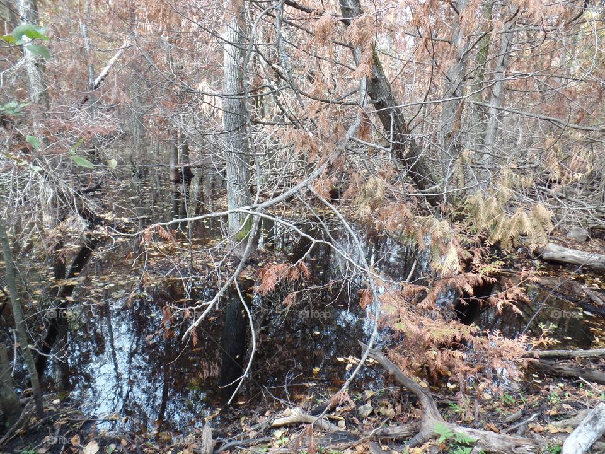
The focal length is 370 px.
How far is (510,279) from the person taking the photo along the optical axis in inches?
269

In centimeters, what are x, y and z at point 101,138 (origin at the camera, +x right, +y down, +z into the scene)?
(-342, -151, 632)

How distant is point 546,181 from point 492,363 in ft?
16.4

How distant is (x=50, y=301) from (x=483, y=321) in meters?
6.73

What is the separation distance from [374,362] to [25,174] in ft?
17.2

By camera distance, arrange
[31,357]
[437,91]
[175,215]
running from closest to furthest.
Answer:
[31,357], [437,91], [175,215]

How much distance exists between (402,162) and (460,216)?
1631 millimetres

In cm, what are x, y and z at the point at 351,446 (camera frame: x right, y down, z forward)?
(40, 179, 304)

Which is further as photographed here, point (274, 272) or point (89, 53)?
point (89, 53)

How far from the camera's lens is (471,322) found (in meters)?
5.56

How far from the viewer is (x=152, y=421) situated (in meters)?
3.78

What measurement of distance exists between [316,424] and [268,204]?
2.14 m

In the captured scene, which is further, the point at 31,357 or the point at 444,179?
the point at 444,179

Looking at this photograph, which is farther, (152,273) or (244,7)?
(152,273)

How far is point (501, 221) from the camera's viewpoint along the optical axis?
13.8ft

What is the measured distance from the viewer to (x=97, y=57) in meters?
11.0

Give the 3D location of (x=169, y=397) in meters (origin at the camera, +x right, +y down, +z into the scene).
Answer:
(-1.47, 1.89, 4.12)

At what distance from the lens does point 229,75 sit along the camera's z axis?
689cm

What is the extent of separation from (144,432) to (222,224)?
2166 millimetres

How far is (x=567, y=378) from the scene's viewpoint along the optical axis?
3.99 metres

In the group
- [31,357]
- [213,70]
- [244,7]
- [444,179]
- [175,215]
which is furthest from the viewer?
[175,215]

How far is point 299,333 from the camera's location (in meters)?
5.41

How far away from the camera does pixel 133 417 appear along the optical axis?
3.81 metres
